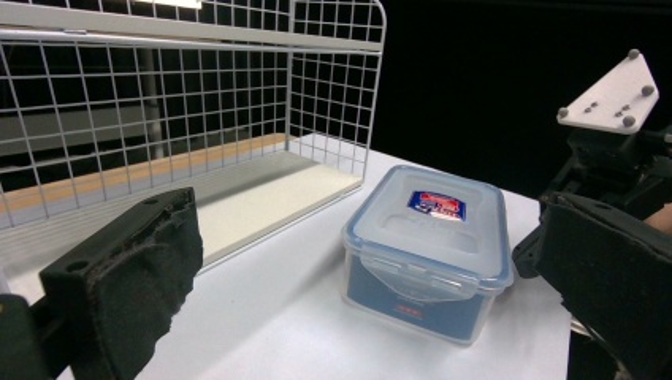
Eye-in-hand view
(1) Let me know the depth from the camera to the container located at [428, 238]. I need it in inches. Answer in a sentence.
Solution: The camera is 10.7 inches from the container located at [428, 238].
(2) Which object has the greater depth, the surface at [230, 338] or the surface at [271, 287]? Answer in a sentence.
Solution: The surface at [271, 287] is deeper.
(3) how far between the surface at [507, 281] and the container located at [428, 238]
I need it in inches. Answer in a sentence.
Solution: That's roughly 2.5 inches.
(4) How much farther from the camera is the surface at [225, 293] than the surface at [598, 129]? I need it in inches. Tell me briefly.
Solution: Approximately 1.8 inches.
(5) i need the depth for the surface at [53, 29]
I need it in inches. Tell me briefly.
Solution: 7.0 inches or so.
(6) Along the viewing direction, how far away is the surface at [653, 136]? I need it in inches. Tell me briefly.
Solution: About 9.0 inches.
